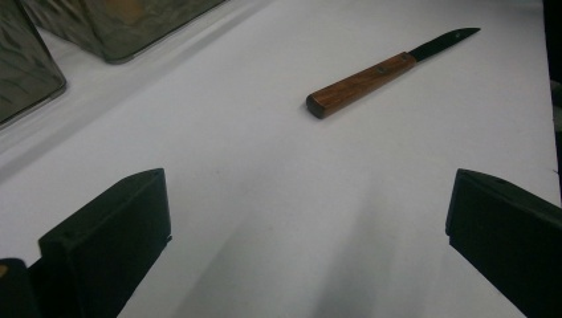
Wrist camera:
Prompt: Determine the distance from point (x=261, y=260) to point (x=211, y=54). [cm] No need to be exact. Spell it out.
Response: fifteen centimetres

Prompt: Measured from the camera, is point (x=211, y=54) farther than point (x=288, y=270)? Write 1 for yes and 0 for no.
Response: 1

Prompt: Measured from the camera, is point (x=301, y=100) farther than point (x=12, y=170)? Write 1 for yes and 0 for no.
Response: 1

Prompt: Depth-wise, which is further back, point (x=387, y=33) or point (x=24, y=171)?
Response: point (x=387, y=33)

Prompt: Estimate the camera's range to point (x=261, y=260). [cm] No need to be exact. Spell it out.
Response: twelve centimetres

